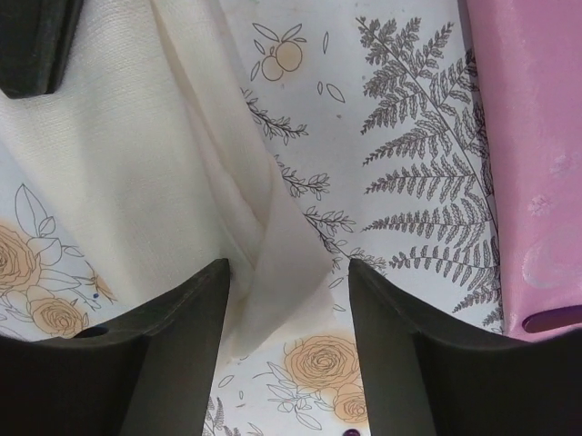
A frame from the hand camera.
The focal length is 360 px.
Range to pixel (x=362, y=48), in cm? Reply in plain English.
It's 12.9 centimetres away.
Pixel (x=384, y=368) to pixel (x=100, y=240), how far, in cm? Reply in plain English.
approx 12.3 centimetres
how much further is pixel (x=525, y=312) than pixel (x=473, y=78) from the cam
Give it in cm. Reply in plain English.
4.0 centimetres behind.
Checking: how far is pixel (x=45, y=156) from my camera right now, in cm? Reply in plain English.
13.2 centimetres, roughly.
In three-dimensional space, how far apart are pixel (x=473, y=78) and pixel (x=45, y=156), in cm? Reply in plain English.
Just about 16.3 centimetres.
